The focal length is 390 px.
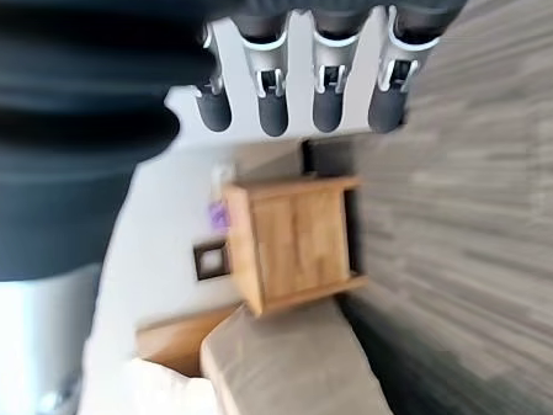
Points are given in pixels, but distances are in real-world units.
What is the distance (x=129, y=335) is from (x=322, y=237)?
715 mm

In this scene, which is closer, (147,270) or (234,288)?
(147,270)

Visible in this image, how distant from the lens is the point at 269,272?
1140 millimetres

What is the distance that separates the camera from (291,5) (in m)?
0.087

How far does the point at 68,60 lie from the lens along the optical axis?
0.195 feet

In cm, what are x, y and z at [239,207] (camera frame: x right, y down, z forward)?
(-11.0, 0.0, 114.9)

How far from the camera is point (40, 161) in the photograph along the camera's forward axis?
0.090 m

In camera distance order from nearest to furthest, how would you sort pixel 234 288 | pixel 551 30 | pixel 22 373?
pixel 22 373
pixel 551 30
pixel 234 288

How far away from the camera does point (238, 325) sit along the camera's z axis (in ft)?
4.297

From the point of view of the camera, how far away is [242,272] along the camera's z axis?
1258mm

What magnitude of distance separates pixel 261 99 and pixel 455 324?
38.70 inches

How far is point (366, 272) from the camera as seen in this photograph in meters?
1.266

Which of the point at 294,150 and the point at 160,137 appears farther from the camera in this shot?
the point at 294,150

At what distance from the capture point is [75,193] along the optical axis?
10.5cm

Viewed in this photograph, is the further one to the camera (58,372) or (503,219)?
(503,219)

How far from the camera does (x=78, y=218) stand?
0.368 ft

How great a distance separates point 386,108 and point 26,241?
13.0cm

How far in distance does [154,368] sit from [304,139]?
0.945 metres

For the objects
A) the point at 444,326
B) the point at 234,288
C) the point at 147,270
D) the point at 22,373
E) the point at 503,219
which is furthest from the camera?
the point at 234,288

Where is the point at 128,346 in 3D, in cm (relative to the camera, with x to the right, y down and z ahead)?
(-49.0, 46.1, 130.3)

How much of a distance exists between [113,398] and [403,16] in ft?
4.938

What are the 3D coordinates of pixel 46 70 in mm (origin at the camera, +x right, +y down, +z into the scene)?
(-36, -21, 59)

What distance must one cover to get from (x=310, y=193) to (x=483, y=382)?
626 mm
